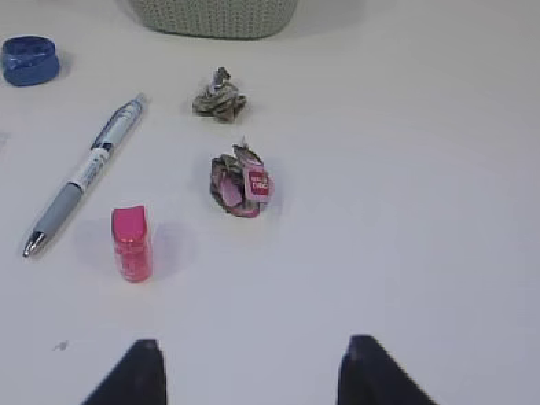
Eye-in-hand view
**Swiping the pen seen at (129, 114) toward the gripper: left or right, from the camera's view?**
right

**Seen from the camera, to align the gripper with the pen seen at (129, 114), should I move the pen seen at (129, 114) left or right?**
right

